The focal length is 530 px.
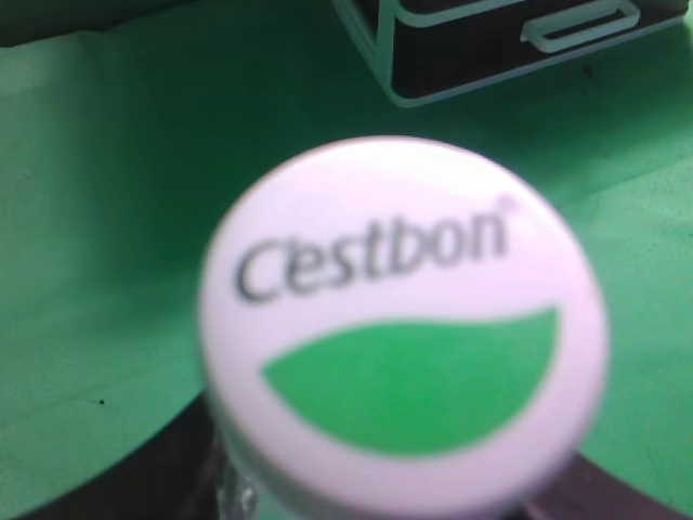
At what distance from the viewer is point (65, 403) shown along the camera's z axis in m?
0.381

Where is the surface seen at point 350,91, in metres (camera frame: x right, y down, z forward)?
(0.004, -0.149, 0.527)

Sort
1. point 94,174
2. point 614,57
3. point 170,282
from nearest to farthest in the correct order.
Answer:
point 170,282
point 94,174
point 614,57

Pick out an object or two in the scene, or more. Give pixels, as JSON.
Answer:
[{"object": "water bottle", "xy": [404, 326]}]

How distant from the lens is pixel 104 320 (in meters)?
0.411

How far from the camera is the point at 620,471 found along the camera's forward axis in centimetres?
35.7

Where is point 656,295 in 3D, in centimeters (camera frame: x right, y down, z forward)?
(24.1, 4.1, 41.8)

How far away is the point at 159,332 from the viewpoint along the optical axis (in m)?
0.407

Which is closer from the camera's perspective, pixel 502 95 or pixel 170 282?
pixel 170 282

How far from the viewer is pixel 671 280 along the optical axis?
1.392 ft

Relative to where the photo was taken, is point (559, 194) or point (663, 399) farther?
point (559, 194)

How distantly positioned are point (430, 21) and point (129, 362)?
35.2 cm

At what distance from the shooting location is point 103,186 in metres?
0.471

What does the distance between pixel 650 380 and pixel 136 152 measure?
460 mm

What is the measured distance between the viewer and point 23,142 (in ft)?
1.621

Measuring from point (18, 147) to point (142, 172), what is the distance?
0.120 m

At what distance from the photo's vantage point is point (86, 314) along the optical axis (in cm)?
41.4

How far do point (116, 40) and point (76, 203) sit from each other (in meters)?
0.201
